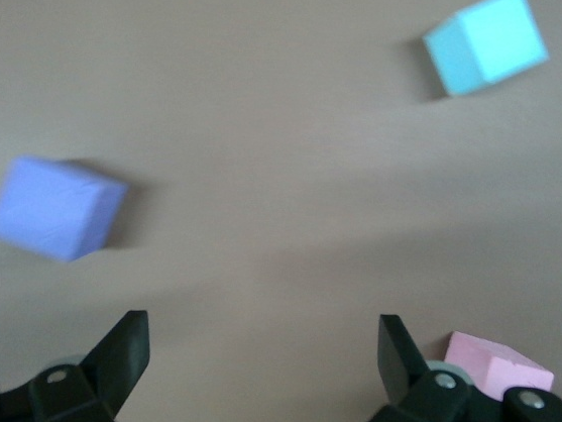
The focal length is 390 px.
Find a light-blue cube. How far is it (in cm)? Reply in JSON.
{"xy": [490, 40], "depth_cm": 30.4}
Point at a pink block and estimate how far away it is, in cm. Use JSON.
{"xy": [497, 368], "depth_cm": 32.1}
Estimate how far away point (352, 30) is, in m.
0.366
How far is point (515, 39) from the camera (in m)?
0.305
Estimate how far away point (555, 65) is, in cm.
39.4
